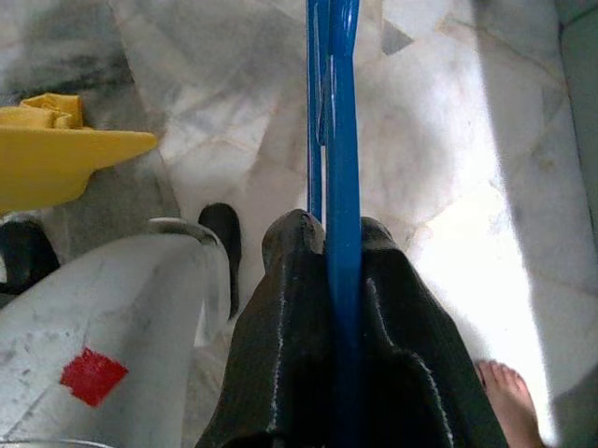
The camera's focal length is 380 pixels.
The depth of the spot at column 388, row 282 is 63 mm.
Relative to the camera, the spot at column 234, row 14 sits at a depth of 619 mm.
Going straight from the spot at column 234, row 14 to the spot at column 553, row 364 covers 857 mm.
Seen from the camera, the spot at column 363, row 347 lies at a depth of 63 mm.
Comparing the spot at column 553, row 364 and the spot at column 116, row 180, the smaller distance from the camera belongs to the spot at column 116, row 180.
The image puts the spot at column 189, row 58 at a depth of 617 mm.
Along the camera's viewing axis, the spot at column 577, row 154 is 691 mm out.
